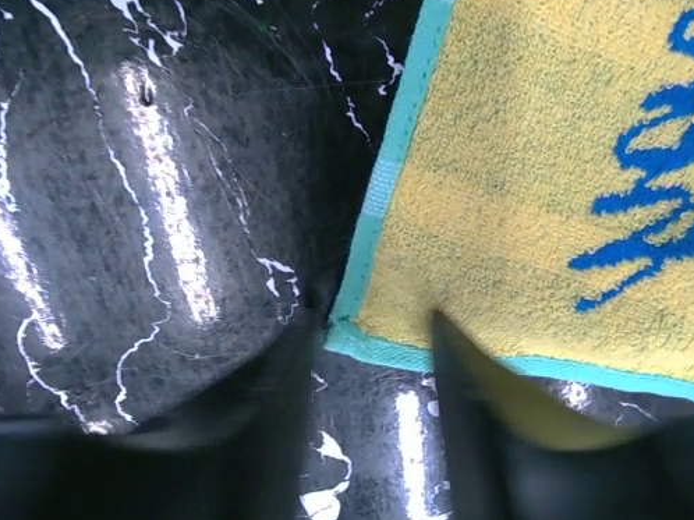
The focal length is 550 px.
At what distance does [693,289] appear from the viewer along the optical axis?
5.41 inches

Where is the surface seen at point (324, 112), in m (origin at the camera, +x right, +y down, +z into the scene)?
(-0.005, -0.034, 0.124)

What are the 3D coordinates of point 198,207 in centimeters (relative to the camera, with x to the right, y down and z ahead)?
(-3.6, -1.3, 13.6)

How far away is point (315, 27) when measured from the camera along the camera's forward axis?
116mm

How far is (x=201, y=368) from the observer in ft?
0.527

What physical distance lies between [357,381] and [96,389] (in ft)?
0.251

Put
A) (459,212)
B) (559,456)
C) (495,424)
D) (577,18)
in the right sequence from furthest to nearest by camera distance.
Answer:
1. (459,212)
2. (577,18)
3. (495,424)
4. (559,456)

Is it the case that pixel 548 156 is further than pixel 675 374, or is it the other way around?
pixel 675 374

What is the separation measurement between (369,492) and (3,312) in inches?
4.95

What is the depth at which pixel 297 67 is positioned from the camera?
0.393 ft

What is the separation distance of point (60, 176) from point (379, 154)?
2.98 inches

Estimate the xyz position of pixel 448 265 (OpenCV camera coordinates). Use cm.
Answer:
(2.6, 0.1, 14.0)

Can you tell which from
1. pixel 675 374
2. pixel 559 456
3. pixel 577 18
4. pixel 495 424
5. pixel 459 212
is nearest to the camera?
pixel 559 456

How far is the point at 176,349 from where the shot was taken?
0.157 meters

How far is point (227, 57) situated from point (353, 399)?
0.103m

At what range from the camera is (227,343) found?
0.513 feet

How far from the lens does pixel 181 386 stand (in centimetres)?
16.4

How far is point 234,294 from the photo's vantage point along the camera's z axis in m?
0.148

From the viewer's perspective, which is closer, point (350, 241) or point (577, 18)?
point (577, 18)

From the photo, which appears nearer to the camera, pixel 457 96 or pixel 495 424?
pixel 495 424

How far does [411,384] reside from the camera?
0.539ft

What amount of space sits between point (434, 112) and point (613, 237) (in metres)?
0.057

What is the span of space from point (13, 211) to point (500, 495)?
0.424ft
